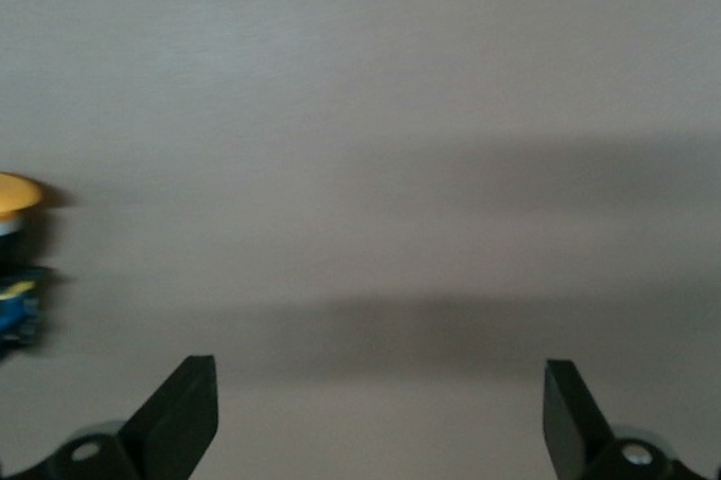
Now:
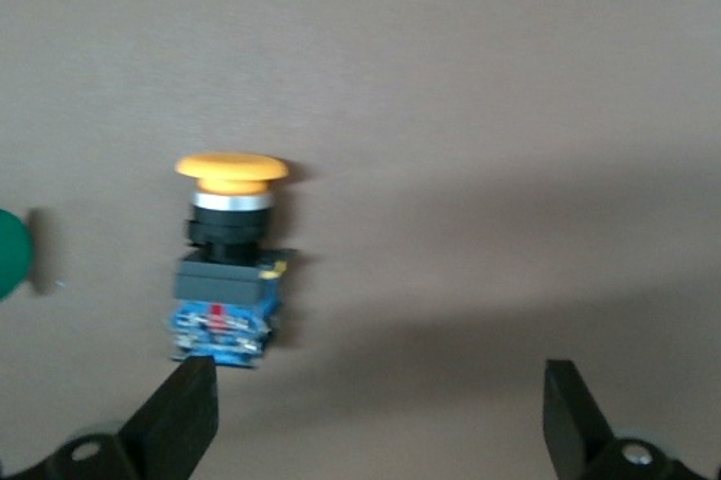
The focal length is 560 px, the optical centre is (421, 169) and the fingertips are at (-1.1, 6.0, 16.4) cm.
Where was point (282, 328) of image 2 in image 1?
[34, 337]
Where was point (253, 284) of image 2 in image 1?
out of view
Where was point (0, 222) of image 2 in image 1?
out of view
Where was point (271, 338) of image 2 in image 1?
[15, 347]
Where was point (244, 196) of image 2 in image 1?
out of view
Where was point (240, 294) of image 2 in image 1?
out of view
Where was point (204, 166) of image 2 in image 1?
out of view
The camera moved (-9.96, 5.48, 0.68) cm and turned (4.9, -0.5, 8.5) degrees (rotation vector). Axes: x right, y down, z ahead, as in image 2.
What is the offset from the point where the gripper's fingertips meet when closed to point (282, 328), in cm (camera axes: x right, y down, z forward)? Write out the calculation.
Match in image 1: (34, 337)
Lens distortion: small
Corrected for the turn = (34, 337) rotated by (-4.9, 0.5, -8.5) degrees = (61, 447)
Disparity in x = 61 - 282 = -221 px
Pixels from centre = 61 - 421 = -360 px
Depth = (focal length · move right - pixels from centre · move ahead) / disparity = (560 · (-9.96) - (-360) · 0.68) / (-221) = (-5577.6 - (-244.8)) / (-221) = -5332.8 / (-221) = 24.1 cm
Right of the camera = (x - centre x) · depth / focal length = (282 - 421) · 24.1 / 560 = -6.0 cm
Down from the camera = (y - centre y) · depth / focal length = (328 - 169) · 24.1 / 560 = 6.8 cm
Offset = (right, down, depth) - fingertips = (-6.0, 6.8, 24.1) - (-1.1, 6.0, 16.4) = (-4.9, 0.8, 7.7) cm
Would closing now pinch that exact spot? no
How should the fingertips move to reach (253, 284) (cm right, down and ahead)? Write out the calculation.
Match in image 1: out of view, so can't triangulate
Estimated depth ≈ 20.8 cm
Right of the camera = (x - centre x) · depth / focal length = (253 - 421) · 20.8 / 560 = -6.2 cm
Down from the camera = (y - centre y) · depth / focal length = (284 - 169) · 20.8 / 560 = 4.3 cm
Offset = (right, down, depth) - fingertips = (-6.2, 4.3, 20.8) - (-1.1, 6.0, 16.4) = (-5.1, -1.7, 4.4) cm
Would closing now pinch that exact spot? no
